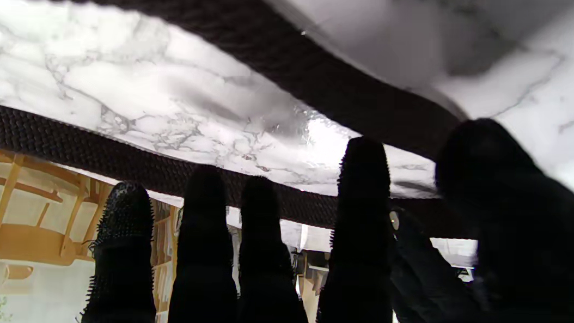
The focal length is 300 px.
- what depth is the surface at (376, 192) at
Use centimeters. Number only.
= 11
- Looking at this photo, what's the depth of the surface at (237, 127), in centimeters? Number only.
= 18
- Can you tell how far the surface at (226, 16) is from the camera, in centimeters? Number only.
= 10
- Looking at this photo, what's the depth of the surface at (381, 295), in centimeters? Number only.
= 10
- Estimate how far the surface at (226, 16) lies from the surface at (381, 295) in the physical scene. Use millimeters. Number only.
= 109
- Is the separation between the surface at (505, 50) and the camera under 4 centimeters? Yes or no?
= no
